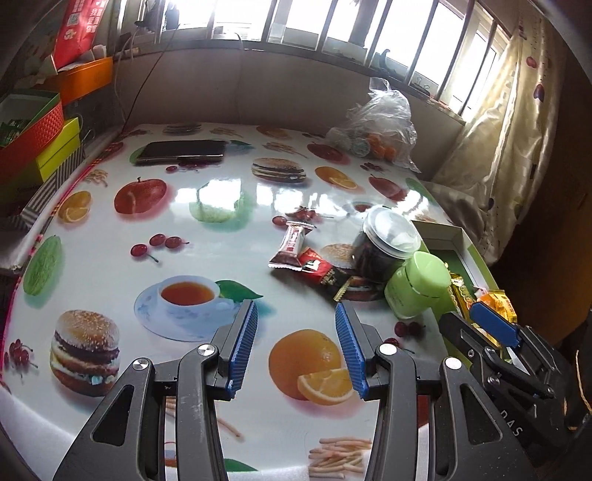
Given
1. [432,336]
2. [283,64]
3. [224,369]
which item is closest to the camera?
[224,369]

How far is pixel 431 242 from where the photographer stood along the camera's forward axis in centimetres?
32.7

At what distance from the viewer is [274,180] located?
345 mm

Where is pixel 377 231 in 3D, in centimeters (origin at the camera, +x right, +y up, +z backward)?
(8.5, 1.8, -22.0)

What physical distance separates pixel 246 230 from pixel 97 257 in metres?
0.184

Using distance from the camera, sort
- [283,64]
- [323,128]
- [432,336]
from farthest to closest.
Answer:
[323,128]
[283,64]
[432,336]

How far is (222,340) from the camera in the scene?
0.283 feet

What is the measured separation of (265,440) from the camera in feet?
0.417

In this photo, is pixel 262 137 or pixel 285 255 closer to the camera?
pixel 285 255

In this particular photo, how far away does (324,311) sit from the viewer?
215mm

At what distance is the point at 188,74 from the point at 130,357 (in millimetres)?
581

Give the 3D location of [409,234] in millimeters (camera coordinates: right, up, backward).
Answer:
(128, 16, -231)

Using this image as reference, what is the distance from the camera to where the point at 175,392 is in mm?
63

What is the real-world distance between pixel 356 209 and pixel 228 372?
0.314 meters

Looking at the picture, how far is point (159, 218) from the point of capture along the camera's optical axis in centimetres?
24.4

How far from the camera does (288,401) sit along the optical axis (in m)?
0.152

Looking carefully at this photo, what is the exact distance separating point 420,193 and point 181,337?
51.7cm

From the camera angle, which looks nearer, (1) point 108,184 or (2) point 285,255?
(2) point 285,255

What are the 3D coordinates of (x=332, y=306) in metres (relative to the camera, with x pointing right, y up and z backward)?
(0.038, -0.058, -0.221)

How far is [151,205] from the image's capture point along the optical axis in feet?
0.833

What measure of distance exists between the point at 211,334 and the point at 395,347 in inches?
6.01

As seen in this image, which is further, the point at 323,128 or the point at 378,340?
the point at 323,128

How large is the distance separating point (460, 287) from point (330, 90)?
21.21 inches
